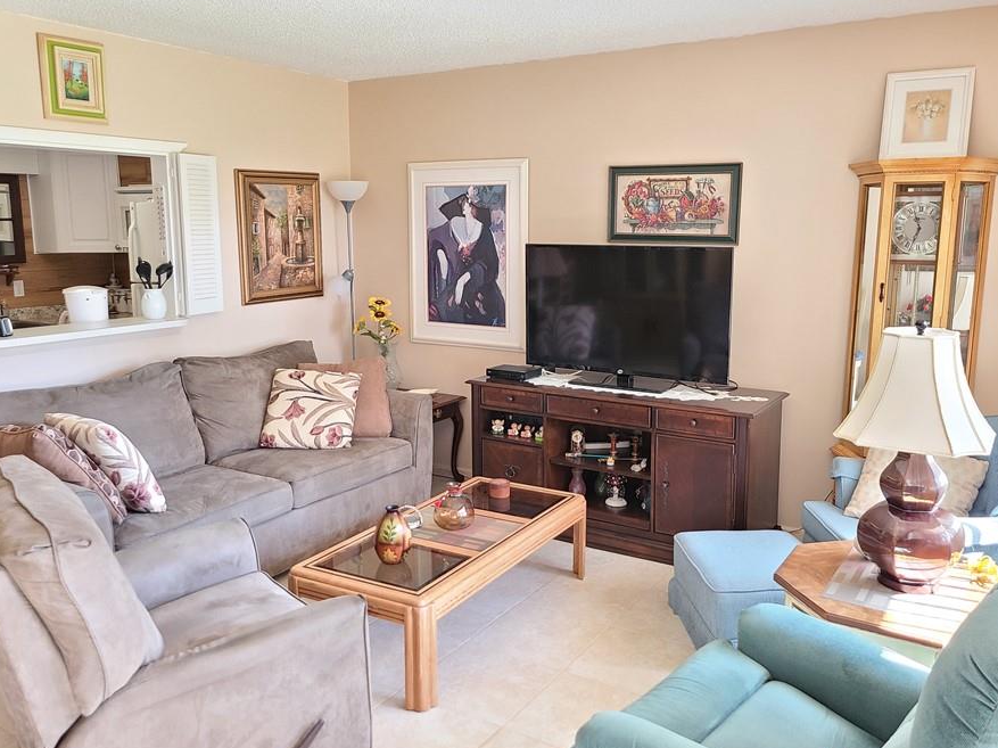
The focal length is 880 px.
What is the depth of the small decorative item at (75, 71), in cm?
404.4
